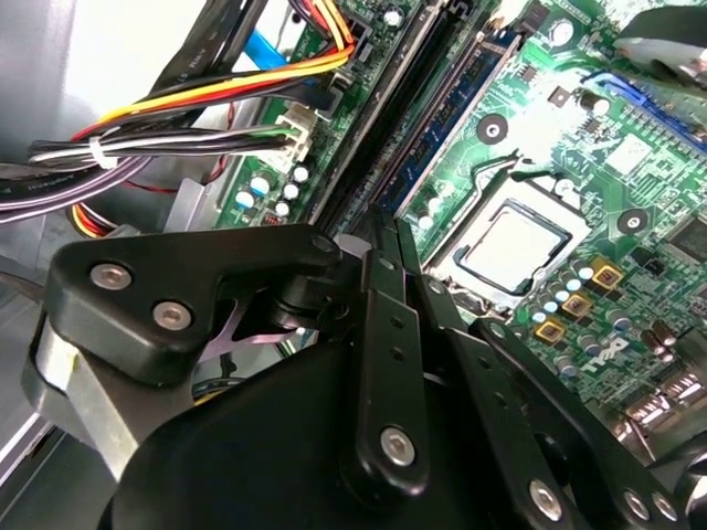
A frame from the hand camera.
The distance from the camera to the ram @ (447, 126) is 0.17 metres.
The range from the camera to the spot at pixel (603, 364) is 0.23 metres.
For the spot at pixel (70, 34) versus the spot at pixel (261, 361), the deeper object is the spot at pixel (261, 361).
